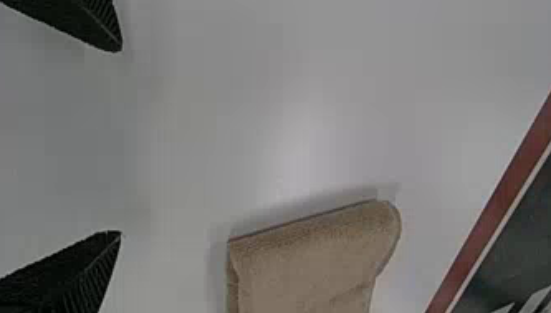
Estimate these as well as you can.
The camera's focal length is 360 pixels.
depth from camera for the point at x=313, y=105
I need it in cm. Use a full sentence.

Looking through the camera, the point at x=313, y=105 is about 27.5 centimetres away.

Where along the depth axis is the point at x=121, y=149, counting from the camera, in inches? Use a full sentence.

The distance from the camera to the point at x=121, y=149 is 8.7 inches.

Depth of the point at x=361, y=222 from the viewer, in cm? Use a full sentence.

The point at x=361, y=222 appears at a camera distance of 34.6 centimetres.

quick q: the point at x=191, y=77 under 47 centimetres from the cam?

Yes.

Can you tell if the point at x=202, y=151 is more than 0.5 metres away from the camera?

No.

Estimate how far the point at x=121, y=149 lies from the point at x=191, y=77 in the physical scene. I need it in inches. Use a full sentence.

Measured in 3D, the distance from the point at x=191, y=77 to the point at x=121, y=149 is 2.5 inches.

